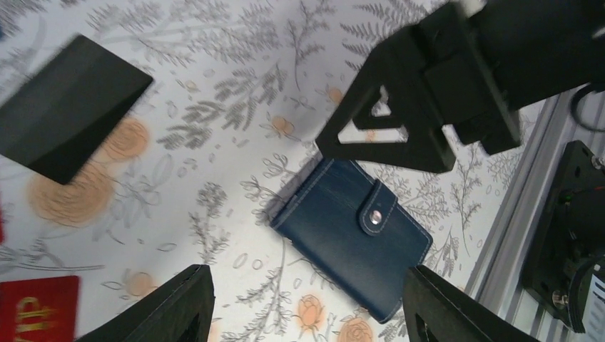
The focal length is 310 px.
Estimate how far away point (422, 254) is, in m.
0.23
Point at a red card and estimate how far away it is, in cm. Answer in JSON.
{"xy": [38, 301], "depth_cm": 15.7}
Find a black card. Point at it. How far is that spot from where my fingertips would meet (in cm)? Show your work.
Where the fingertips would meet: at (309, 281), depth ≈ 9.5 cm
Black card: at (61, 114), depth ≈ 18.1 cm
Forward = object depth − fingertip depth = 18.1 − 9.5 = 8.6 cm
Right of the fingertips ≈ -14.5 cm
Down from the fingertips ≈ -6.7 cm
Straight-line distance = √(forward² + right² + down²) = √(8.6² + (-14.5)² + (-6.7)²) = 18.1 cm
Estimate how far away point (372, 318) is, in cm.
22.2
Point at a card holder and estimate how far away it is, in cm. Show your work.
Pixel: (347, 226)
Edge pixels: (325, 274), (394, 196)
Size in the image = √((394 − 325)² + (274 − 196)²) = 104 px
True size ≈ 7.7 cm
Distance = focal length × true size ÷ size in the image = 310 × 7.7 ÷ 104 = 23.0 cm
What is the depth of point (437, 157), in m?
0.14
